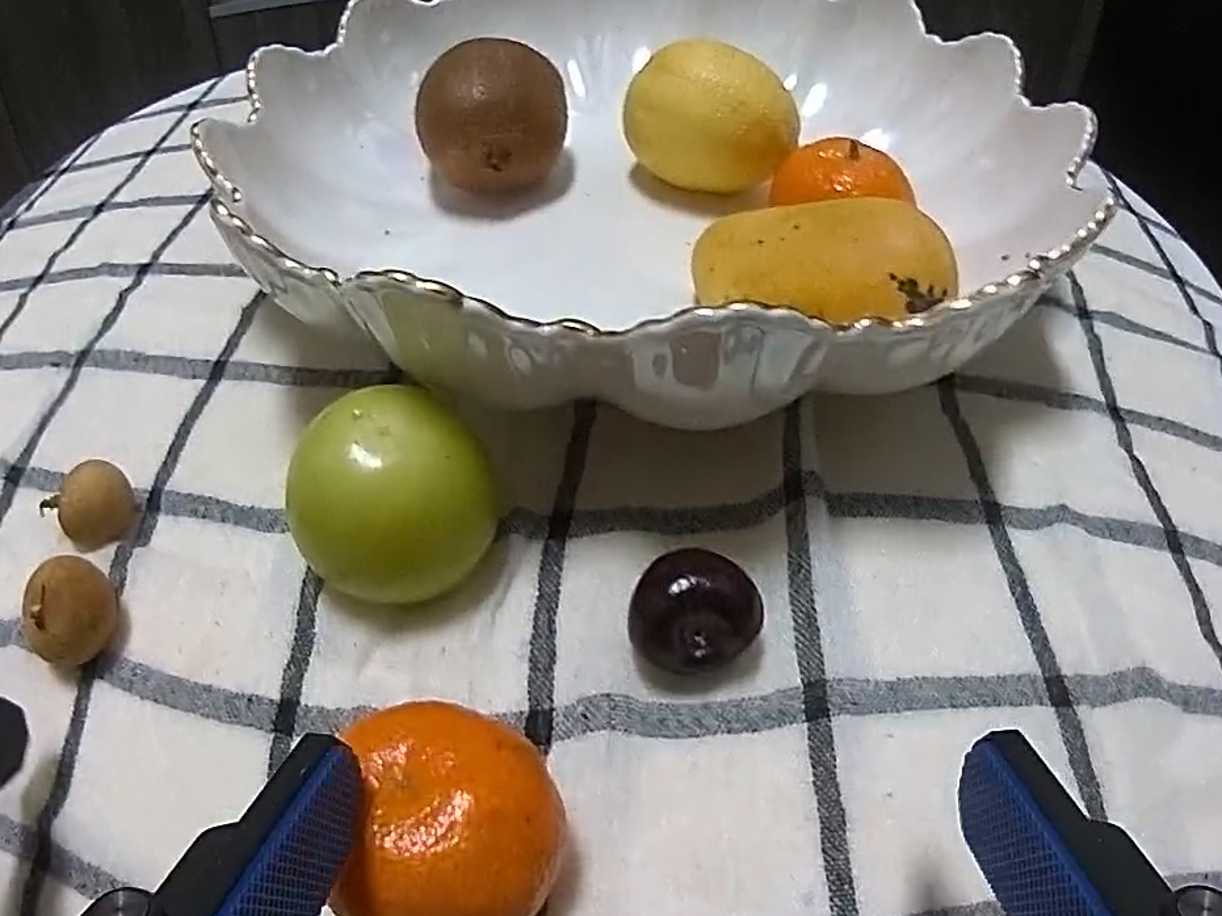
The cherry is roughly 0.028 metres across.
Between the green apple and the tangerine, the one that comes first in depth is the tangerine.
Measured from the camera, the cherry is 0.161 metres away.
